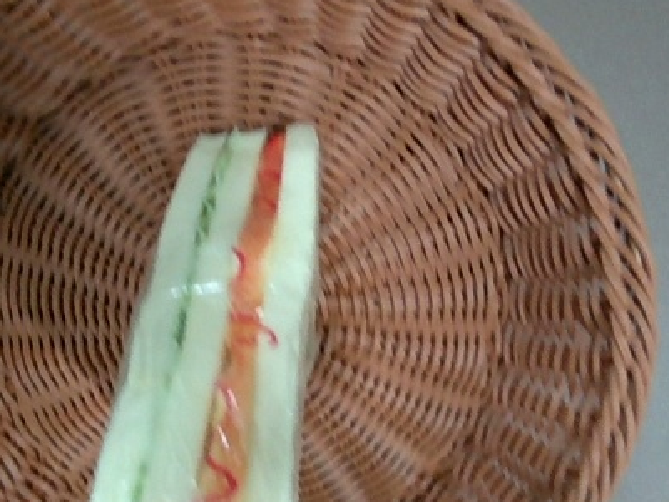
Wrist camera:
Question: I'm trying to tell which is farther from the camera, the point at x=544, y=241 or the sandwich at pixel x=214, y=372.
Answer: The point at x=544, y=241

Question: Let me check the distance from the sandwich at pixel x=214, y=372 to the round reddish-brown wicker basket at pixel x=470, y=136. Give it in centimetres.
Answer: About 13.3cm

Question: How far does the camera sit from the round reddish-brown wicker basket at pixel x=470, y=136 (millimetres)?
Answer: About 246mm

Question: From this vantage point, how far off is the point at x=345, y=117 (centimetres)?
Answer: About 25.2cm

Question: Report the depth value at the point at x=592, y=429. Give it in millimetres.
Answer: About 227mm

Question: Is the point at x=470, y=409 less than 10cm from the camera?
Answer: No

